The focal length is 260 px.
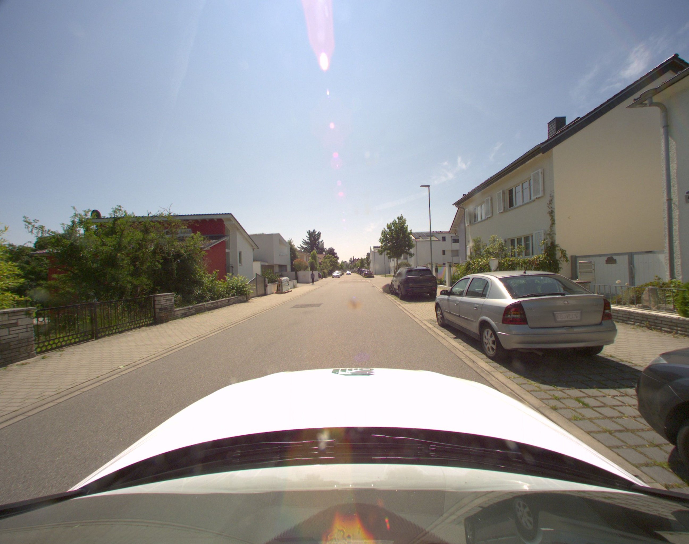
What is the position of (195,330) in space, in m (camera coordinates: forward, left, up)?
(7.52, 4.49, -1.72)

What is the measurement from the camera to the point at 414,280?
12.7 m

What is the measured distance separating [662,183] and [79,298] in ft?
62.6

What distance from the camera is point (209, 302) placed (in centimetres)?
1144

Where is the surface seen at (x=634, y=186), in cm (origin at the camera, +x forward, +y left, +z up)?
(1159, -1281, 375)

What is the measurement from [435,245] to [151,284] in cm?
5215

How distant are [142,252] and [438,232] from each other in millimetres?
58566

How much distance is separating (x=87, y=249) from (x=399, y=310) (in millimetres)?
11055

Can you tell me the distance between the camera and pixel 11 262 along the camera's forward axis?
15.6 feet

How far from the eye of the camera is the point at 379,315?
29.5ft

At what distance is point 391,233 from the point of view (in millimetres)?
18452

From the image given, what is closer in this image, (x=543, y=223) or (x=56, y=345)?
(x=56, y=345)

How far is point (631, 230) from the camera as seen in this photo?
11.6 m

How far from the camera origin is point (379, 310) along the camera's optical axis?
10.2m

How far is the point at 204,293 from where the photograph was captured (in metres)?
11.9

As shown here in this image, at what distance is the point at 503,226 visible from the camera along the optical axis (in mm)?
15721

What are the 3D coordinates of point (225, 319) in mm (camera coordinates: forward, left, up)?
(9093, 4367, -1722)

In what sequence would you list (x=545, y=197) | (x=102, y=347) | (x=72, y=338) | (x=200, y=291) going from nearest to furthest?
(x=102, y=347) → (x=72, y=338) → (x=200, y=291) → (x=545, y=197)

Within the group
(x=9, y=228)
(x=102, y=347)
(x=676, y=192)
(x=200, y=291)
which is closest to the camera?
(x=9, y=228)

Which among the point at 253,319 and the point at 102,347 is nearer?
the point at 102,347

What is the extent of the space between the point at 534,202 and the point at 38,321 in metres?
18.0

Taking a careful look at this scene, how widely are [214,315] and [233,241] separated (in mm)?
14574

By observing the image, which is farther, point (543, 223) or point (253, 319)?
point (543, 223)
